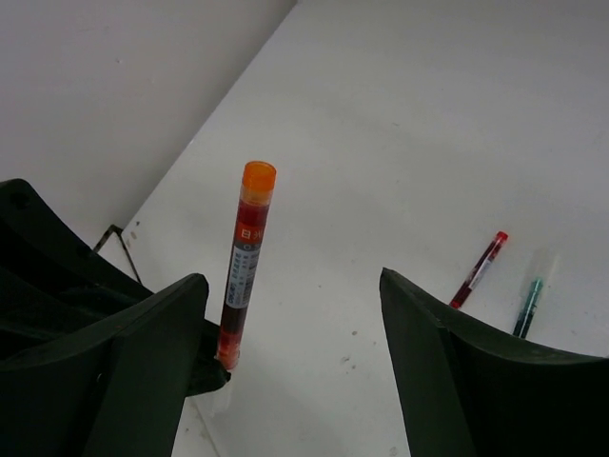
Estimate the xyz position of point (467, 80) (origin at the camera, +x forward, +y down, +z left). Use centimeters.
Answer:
(42.1, -17.0, -18.2)

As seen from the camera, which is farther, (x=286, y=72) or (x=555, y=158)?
(x=286, y=72)

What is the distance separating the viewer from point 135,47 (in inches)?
25.31

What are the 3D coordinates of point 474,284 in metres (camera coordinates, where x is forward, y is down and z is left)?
(0.327, 0.046, -0.147)

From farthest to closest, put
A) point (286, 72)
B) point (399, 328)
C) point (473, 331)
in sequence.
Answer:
point (286, 72) → point (399, 328) → point (473, 331)

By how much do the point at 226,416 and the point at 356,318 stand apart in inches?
7.56

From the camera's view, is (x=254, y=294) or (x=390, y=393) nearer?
(x=390, y=393)

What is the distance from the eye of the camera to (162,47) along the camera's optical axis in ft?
2.184

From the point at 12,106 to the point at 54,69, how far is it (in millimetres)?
87

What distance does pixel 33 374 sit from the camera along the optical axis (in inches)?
2.18

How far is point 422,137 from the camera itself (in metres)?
0.425

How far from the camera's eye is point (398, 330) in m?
0.122

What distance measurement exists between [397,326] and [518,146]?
0.313 m

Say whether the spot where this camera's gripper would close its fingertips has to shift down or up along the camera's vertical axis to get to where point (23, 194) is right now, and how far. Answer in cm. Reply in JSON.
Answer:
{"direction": "up", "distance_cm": 3.4}

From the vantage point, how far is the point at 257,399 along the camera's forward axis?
413 millimetres

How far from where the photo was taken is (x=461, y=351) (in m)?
0.074

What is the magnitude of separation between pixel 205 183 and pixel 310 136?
215 millimetres

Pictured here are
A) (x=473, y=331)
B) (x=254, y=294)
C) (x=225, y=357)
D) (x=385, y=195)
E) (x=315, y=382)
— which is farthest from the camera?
(x=254, y=294)

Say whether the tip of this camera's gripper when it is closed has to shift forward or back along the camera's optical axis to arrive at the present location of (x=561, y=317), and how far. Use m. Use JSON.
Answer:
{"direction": "forward", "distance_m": 0.137}

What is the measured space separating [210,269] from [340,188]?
0.736 ft

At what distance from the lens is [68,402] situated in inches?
2.49

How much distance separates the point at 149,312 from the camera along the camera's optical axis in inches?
3.93

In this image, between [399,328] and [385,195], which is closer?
[399,328]

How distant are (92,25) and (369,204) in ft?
1.770

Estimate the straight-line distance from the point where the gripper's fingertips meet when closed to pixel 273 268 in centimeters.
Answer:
32.9

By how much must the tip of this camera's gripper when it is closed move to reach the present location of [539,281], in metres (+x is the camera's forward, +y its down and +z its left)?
(0.151, 0.021, -0.193)

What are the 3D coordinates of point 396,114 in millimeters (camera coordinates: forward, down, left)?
(461, -143, -111)
